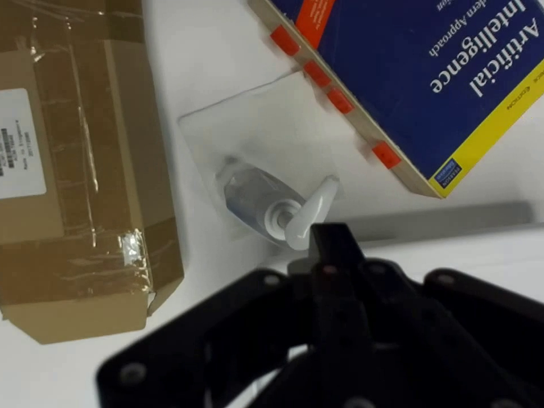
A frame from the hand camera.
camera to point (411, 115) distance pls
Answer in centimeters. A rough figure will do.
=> It's about 37 centimeters away.
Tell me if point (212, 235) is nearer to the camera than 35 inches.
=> yes
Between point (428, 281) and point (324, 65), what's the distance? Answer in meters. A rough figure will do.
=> I get 0.26 meters.
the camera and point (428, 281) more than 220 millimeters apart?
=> no
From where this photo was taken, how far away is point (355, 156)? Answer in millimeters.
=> Point (355, 156) sits about 406 millimeters away.
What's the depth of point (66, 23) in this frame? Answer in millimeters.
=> It's roughly 282 millimeters from the lens.
